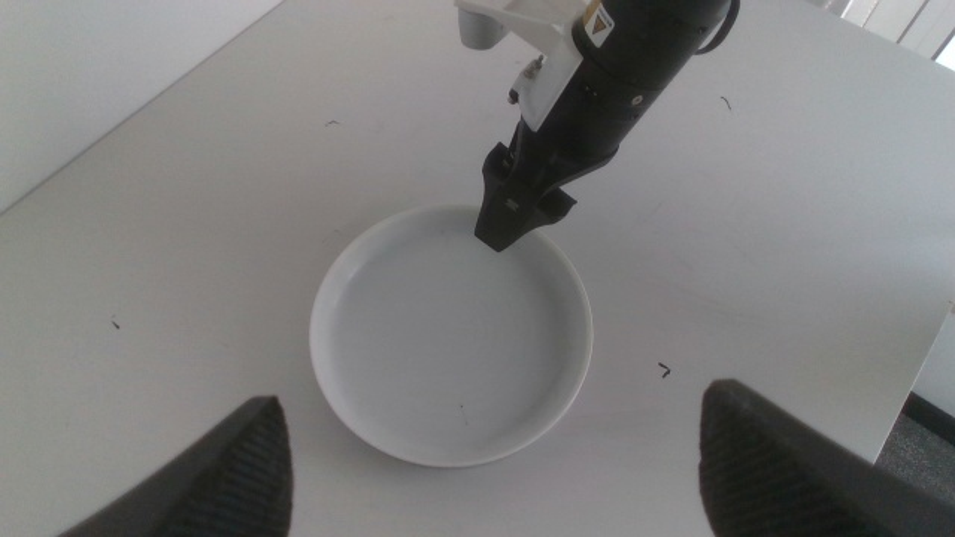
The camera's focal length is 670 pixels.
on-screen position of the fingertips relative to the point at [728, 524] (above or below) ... above
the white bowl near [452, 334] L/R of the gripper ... left
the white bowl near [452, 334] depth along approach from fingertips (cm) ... 33
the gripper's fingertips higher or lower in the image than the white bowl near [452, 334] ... lower
